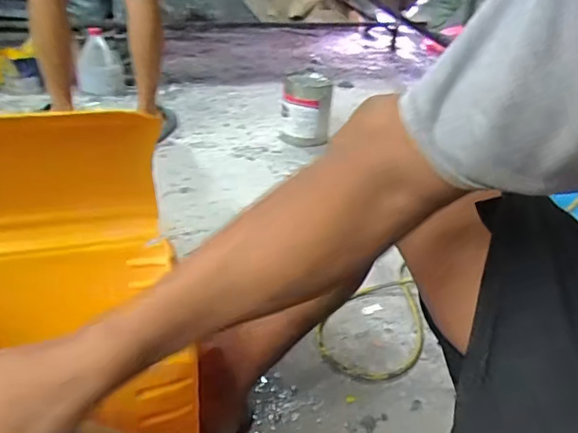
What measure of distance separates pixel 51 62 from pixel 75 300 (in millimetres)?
999

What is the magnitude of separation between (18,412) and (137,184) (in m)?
0.379

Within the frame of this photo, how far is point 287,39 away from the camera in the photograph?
2.683 m

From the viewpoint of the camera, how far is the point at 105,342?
276mm

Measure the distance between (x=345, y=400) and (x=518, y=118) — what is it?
1.885 ft

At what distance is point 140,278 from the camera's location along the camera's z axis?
68.2 cm

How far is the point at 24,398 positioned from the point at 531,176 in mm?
305

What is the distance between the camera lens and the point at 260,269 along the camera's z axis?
304mm

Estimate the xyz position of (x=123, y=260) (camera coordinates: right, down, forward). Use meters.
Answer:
(-0.227, 0.060, 0.662)

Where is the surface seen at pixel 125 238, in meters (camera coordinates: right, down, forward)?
(-0.221, 0.030, 0.651)

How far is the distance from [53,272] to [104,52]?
1.382 meters

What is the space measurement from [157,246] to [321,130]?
1026 millimetres

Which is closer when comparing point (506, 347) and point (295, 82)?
point (506, 347)

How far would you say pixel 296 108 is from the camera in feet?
4.874

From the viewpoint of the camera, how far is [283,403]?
70.6 cm

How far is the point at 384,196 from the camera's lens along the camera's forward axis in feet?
1.036

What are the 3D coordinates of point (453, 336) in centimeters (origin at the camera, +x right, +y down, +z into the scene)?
(15.7, 11.5, 45.6)

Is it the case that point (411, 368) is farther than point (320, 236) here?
Yes

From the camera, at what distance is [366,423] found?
69.0 cm

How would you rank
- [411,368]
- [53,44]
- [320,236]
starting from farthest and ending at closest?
[53,44]
[411,368]
[320,236]

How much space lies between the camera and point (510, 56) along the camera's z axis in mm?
247

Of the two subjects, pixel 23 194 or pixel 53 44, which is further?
pixel 53 44

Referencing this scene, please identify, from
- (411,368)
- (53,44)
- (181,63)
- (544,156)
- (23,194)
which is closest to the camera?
(544,156)
